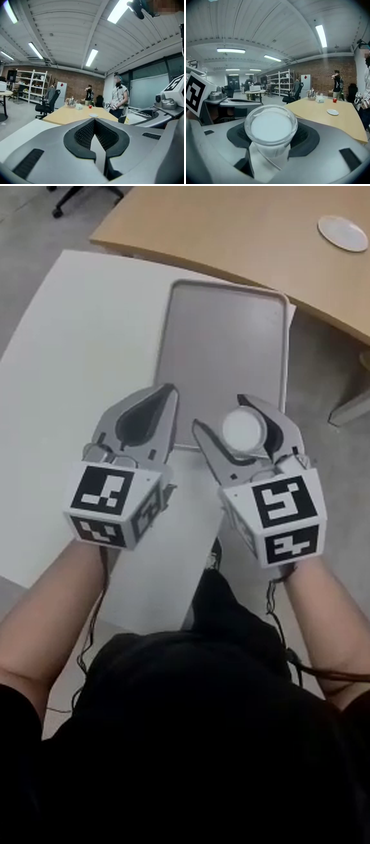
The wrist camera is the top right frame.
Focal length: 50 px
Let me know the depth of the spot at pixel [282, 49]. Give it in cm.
From the lens, the spot at pixel [282, 49] is about 243 cm away.
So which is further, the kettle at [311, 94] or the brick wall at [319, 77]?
Between the kettle at [311, 94] and the brick wall at [319, 77], the one lying at greater depth is the brick wall.
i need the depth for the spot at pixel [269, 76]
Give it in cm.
From where the picture was taken, the spot at pixel [269, 76] is about 554 cm away.
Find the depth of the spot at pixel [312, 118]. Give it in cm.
From the viewpoint of this photo, the spot at pixel [312, 118] is 47 cm away.
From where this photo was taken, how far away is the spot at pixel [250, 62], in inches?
The camera is separated from the spot at pixel [250, 62] by 132 in.
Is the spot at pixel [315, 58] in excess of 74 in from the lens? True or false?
True
